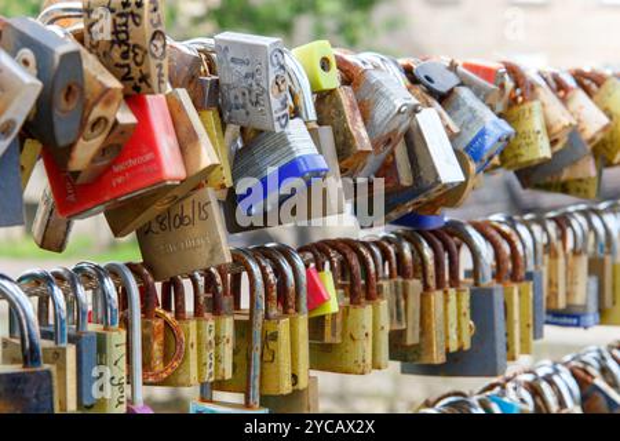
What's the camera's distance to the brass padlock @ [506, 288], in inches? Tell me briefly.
The brass padlock @ [506, 288] appears at a camera distance of 38.8 in.
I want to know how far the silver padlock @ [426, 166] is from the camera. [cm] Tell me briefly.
From the lens, the silver padlock @ [426, 166] is about 86.1 cm away.
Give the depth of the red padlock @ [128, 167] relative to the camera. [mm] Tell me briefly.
The red padlock @ [128, 167] sits 703 mm from the camera.
